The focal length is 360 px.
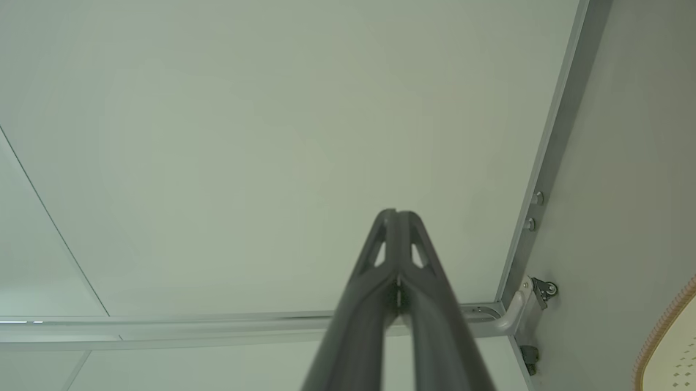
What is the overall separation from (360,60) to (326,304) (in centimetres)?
68.5

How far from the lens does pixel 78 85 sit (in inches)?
28.58

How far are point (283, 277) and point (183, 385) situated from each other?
1.095 feet

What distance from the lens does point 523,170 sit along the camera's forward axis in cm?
81.6

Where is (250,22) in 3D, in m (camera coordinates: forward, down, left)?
(0.666, -0.315, 0.175)

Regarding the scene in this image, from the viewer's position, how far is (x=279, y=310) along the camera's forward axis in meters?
1.083

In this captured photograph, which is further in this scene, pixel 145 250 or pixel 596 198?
pixel 145 250

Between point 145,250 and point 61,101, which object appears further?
point 145,250

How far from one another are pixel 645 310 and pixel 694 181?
0.242 m

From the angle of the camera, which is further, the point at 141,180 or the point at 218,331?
the point at 218,331

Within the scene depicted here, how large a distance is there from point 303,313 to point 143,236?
0.469m

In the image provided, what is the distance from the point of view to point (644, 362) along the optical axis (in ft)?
1.281

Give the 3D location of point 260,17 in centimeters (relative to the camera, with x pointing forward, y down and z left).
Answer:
(66.2, -32.1, 15.8)

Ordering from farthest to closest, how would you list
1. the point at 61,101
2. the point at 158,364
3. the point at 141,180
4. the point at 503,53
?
1. the point at 158,364
2. the point at 141,180
3. the point at 61,101
4. the point at 503,53

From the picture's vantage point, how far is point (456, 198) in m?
0.863

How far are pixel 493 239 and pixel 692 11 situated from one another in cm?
62.7

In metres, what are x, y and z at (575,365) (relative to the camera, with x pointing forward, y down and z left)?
(0.774, 0.392, -0.521)

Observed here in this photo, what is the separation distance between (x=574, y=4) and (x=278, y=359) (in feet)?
3.349

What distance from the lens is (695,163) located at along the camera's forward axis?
462mm

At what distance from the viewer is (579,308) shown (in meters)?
0.756

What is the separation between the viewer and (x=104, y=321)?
1065 mm

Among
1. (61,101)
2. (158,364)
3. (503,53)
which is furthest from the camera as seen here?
(158,364)

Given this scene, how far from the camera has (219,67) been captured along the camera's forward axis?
0.711m
